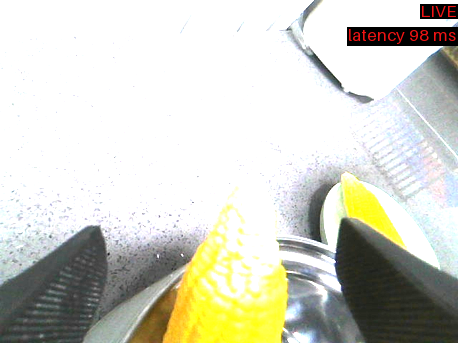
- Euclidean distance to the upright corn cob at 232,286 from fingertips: 3.8 centimetres
